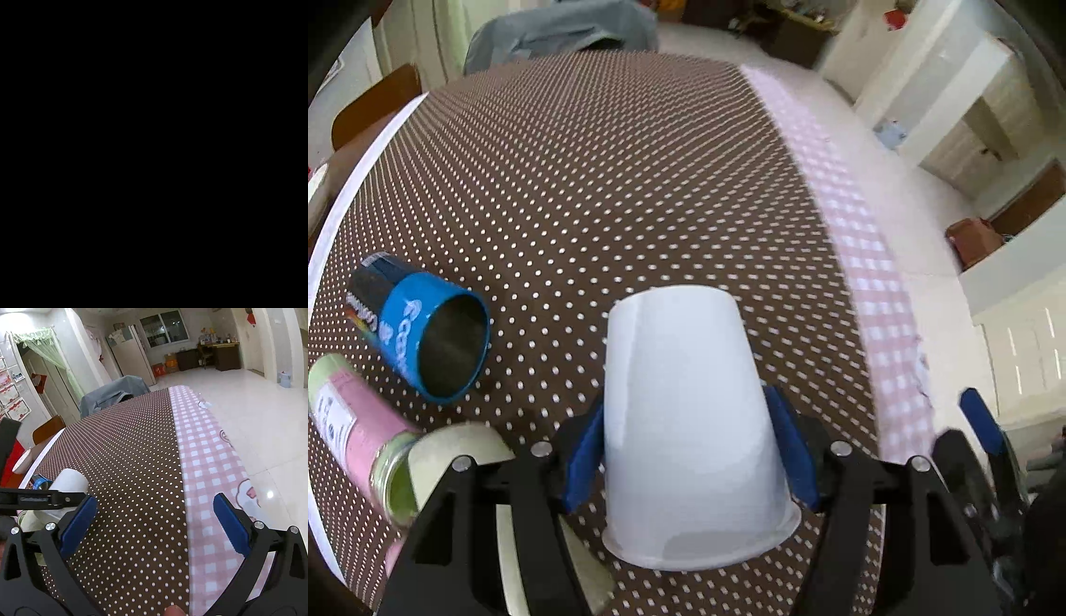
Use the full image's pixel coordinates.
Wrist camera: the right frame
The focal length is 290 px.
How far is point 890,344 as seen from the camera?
0.216 m

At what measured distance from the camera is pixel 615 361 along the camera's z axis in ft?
0.324

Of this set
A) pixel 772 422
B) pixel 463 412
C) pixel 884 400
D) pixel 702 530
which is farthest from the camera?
pixel 884 400

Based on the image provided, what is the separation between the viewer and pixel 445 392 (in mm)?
109

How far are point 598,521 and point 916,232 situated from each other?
2.228 m

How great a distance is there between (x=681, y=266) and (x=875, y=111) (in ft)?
9.852

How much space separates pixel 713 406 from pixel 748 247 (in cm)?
16.0

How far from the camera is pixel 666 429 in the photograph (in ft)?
0.264

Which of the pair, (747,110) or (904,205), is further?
(904,205)

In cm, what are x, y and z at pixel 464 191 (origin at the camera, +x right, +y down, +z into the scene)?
(-20.7, -11.6, 19.0)

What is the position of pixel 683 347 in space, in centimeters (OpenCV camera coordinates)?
(-0.2, 0.9, 9.1)

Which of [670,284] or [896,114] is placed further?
[896,114]

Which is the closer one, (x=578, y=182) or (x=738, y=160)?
(x=578, y=182)

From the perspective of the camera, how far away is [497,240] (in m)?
0.181

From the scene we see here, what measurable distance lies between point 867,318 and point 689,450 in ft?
0.701

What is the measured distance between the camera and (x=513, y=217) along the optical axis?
0.623 ft

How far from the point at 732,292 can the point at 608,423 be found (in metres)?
0.134

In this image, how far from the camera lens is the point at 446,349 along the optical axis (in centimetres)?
11.0

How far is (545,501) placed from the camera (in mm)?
55

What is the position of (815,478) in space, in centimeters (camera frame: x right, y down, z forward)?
(3.5, 4.4, 6.6)

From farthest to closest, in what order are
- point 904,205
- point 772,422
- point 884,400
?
point 904,205 > point 884,400 > point 772,422

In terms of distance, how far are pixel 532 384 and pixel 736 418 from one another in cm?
13.0

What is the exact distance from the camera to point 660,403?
0.084 meters
